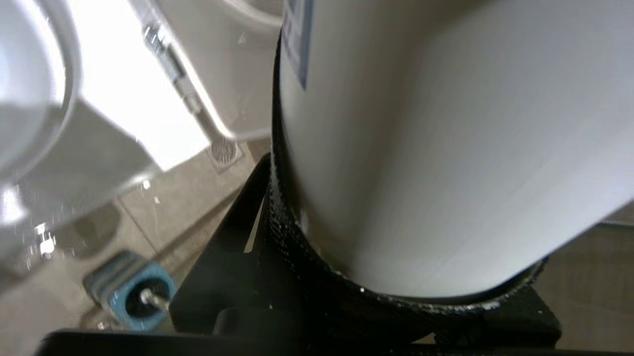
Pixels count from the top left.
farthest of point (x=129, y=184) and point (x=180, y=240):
point (x=180, y=240)
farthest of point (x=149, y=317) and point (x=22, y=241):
point (x=149, y=317)
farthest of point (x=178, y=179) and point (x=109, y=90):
point (x=178, y=179)
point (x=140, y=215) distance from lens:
72.9 centimetres
